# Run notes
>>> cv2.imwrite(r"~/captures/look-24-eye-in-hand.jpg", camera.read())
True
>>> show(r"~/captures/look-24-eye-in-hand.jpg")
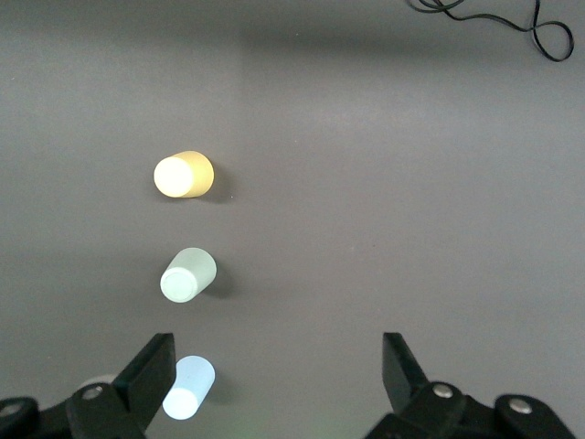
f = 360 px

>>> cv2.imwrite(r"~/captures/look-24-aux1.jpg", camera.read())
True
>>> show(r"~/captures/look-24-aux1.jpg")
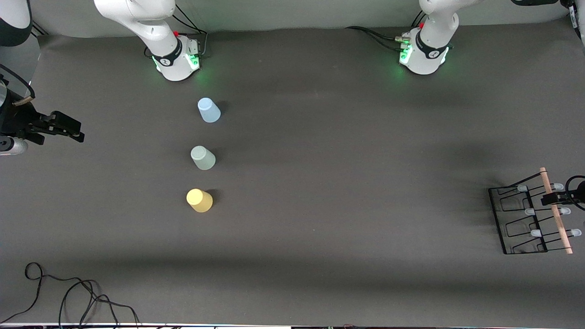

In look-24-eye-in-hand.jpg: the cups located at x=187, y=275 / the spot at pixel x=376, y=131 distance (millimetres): 372
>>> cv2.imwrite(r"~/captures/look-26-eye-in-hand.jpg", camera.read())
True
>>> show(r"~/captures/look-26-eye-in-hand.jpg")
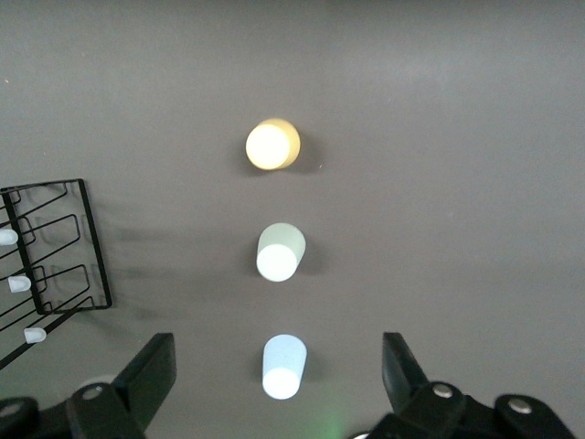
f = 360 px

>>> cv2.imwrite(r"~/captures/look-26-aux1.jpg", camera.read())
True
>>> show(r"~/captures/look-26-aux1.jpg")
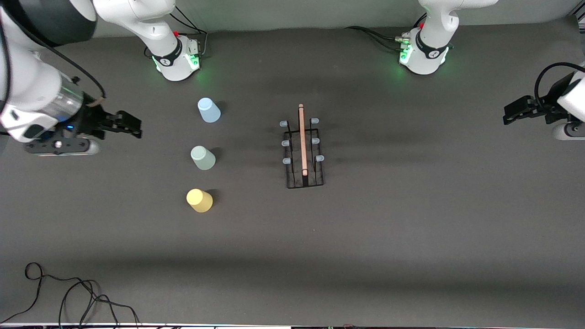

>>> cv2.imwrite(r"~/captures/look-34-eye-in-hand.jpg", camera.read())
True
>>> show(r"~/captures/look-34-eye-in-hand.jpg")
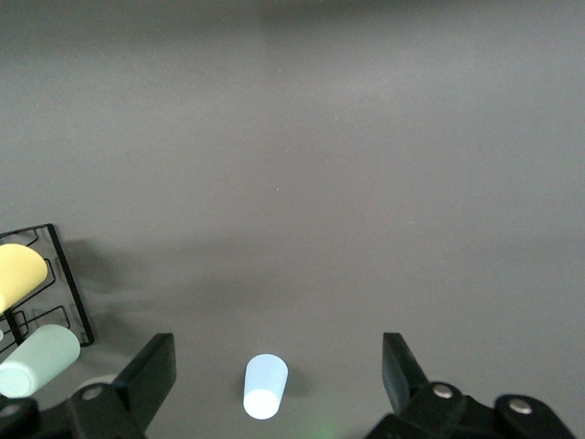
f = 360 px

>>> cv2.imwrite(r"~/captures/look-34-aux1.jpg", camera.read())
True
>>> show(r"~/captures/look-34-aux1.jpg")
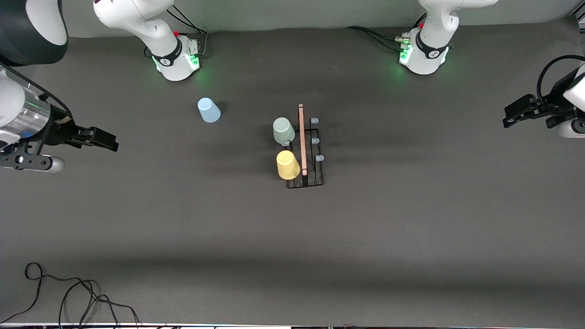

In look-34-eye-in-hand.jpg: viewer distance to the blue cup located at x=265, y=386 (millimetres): 558
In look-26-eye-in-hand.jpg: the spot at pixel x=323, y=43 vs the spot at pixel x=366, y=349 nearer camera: spot at pixel x=323, y=43
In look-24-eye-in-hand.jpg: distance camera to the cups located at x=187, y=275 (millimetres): 522
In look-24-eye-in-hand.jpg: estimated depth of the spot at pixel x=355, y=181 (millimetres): 589
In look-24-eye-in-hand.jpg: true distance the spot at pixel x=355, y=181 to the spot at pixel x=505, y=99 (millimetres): 275
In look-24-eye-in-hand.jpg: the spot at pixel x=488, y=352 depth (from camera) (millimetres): 649
